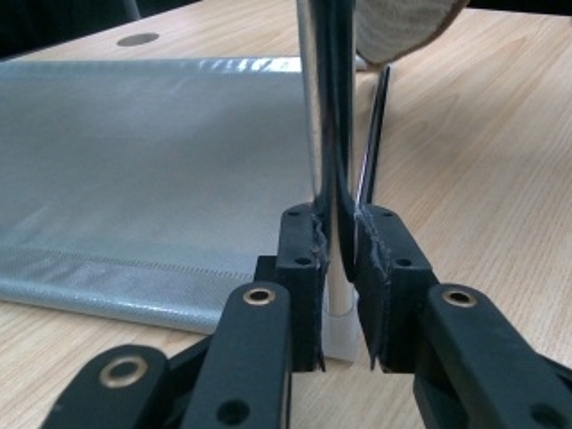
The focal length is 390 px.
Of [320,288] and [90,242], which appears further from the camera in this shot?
[90,242]

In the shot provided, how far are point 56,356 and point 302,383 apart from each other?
95 mm

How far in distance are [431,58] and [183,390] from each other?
355 mm

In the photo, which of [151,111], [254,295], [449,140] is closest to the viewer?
[254,295]

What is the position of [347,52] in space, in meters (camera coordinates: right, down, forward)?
(0.012, -0.031, 0.074)

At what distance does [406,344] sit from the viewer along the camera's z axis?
78 mm

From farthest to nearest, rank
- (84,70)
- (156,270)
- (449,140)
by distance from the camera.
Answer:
(84,70) → (449,140) → (156,270)

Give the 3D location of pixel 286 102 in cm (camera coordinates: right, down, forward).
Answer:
(0.1, -8.5, 29.5)

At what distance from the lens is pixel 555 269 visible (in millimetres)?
152

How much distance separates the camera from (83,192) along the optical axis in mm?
231

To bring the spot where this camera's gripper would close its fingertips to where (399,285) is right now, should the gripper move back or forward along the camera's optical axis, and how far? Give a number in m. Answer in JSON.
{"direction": "back", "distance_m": 0.039}

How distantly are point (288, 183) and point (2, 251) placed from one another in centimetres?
14.7

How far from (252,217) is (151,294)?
0.200 feet

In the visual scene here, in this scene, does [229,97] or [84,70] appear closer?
[229,97]

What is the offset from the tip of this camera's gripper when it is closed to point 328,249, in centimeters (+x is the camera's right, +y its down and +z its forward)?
(-0.3, 0.1, -1.5)

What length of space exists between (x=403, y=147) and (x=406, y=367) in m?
0.175

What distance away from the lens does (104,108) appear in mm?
323

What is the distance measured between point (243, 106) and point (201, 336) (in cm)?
20.3

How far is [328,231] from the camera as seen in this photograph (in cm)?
9.7

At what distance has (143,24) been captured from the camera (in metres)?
0.532

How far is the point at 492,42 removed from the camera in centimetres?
35.7

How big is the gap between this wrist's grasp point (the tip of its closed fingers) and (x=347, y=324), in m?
0.032

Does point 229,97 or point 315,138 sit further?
point 229,97

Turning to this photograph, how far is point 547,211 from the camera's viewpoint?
177 mm

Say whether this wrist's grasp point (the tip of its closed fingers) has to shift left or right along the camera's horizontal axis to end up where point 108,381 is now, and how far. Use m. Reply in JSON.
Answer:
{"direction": "left", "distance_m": 0.039}

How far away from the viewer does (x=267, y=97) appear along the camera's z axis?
0.306 metres

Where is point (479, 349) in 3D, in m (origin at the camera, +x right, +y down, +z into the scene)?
(0.029, 0.020, 0.056)
